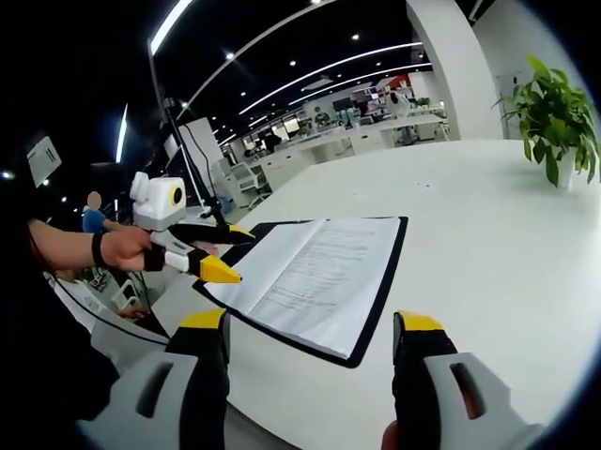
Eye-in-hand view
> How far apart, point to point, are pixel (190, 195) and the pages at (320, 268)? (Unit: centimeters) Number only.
57.5
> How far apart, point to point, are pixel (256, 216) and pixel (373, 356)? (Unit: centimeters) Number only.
68.6
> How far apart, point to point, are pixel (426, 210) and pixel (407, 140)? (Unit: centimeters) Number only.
436.3
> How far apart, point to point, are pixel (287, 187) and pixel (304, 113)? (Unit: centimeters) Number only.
540.4
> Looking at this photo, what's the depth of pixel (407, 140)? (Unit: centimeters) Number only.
374.4
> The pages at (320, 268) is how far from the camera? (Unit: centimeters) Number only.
34.6
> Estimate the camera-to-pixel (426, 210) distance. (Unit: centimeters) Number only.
38.0
